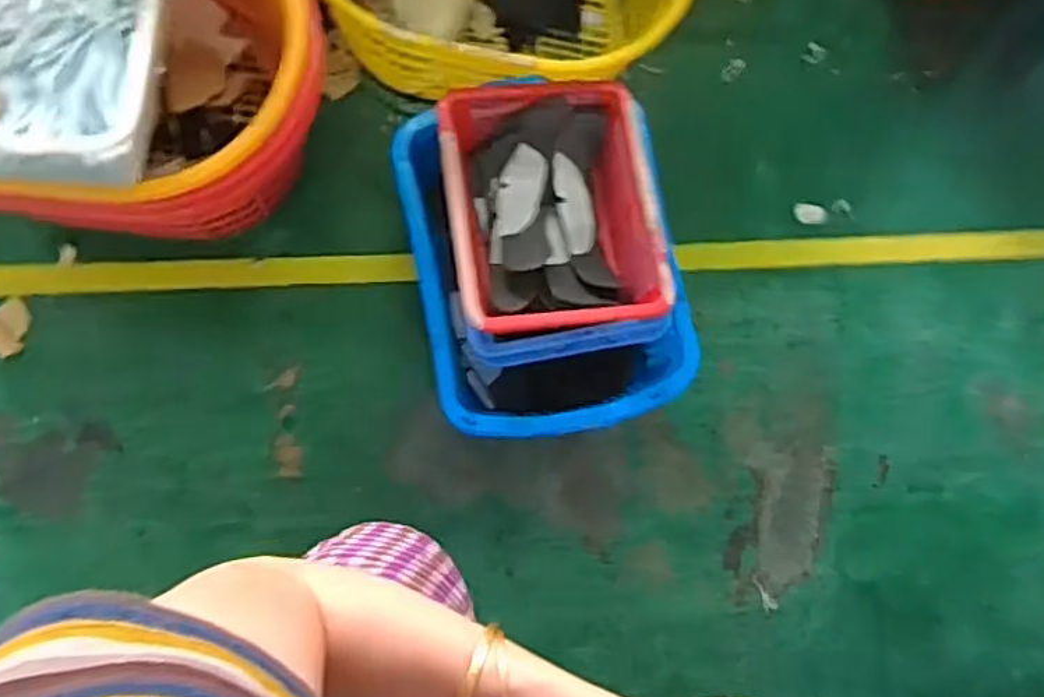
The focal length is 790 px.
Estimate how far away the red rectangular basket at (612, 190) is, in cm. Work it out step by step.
Edges: (536, 82), (571, 329)
Physical span ≈ 37.5 cm
Apparent span = √((571 - 536)² + (329 - 82)²) = 249 px
Depth = focal length × physical span / apparent span = 790 × 37.5 / 249 = 119.0 cm
